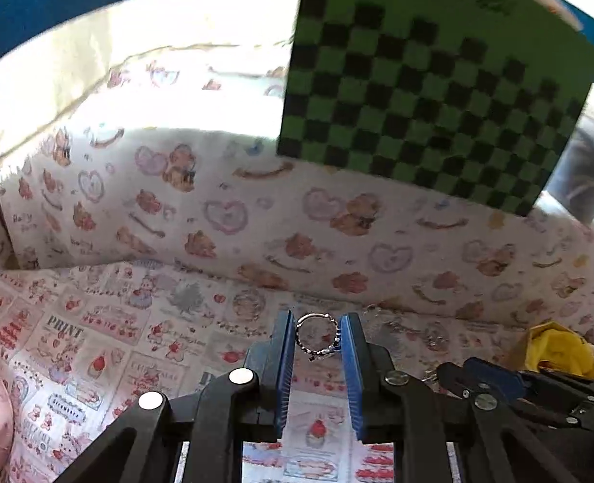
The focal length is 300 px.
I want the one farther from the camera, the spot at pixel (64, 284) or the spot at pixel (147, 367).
spot at pixel (64, 284)

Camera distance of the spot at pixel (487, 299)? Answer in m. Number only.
0.243

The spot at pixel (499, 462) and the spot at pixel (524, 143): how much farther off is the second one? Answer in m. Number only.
0.089

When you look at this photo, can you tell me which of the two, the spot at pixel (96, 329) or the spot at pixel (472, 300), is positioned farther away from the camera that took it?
spot at pixel (472, 300)

